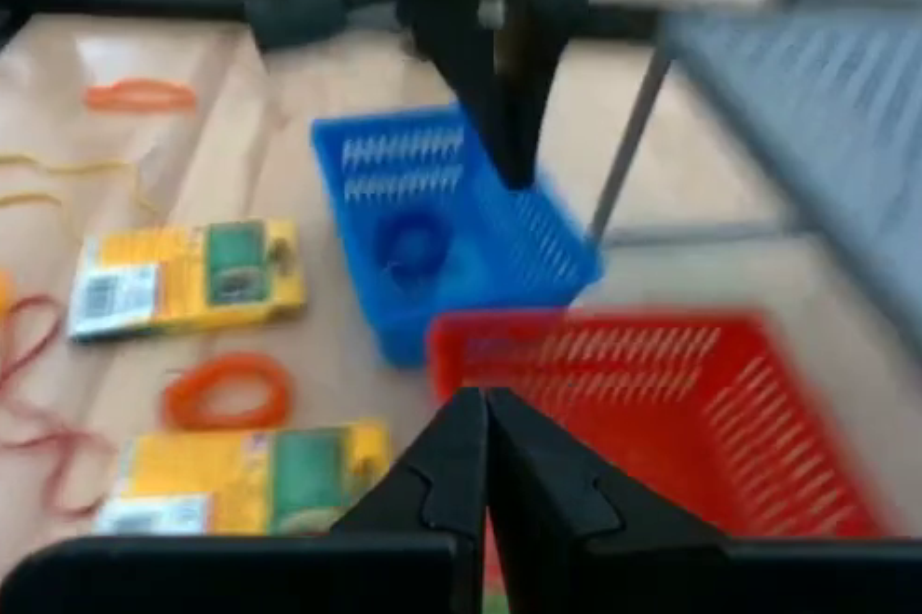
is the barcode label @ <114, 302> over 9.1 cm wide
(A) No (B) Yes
A

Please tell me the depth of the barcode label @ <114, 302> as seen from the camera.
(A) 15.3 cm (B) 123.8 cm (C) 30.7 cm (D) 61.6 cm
C

